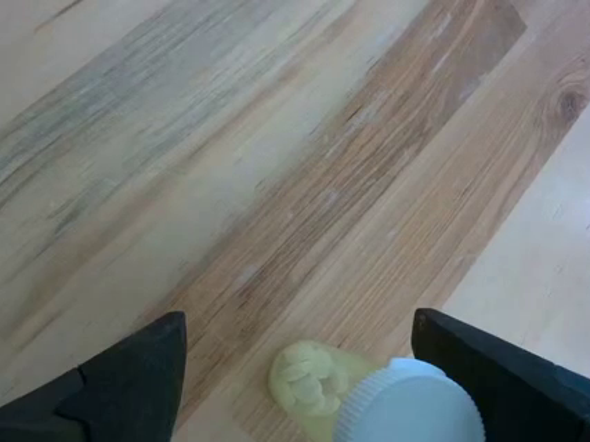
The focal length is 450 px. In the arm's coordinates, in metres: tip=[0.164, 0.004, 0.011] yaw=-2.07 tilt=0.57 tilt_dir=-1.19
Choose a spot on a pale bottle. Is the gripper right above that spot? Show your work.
Pale bottle: pixel (400, 428)
Where the gripper would land: (262, 324)
Offset right in the picture ≈ -0.005 m (measured in the arm's xy plane; from this camera angle, the point appears right of the landing spot)
Offset up in the picture ≈ -0.012 m
Picture right, in the arm's axes = (cos(yaw), sin(yaw)) = (cos(-2.07), sin(-2.07)) = (-0.479, -0.878)
Picture up, in the arm's axes = (-sin(yaw), cos(yaw)) = (0.878, -0.479)
Move = offset right × picture right + offset up × picture up = -0.005 × (-0.479, -0.878) + (-0.012) × (0.878, -0.479) = (-0.008, 0.010) m
Goal = tip + move = (0.164, 0.004) + (-0.008, 0.010) = (0.156, 0.014) m
Distance to move = √((-0.008)² + 0.010²) = 0.013 m
Lined up (within 0.02 m)? 0.013 < 0.02, so yes
